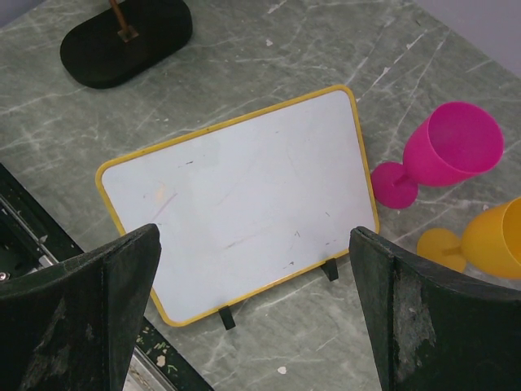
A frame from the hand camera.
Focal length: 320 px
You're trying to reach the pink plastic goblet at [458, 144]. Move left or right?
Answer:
right
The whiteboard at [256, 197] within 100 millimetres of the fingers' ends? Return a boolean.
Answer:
false
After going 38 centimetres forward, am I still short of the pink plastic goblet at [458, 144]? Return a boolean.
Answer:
false
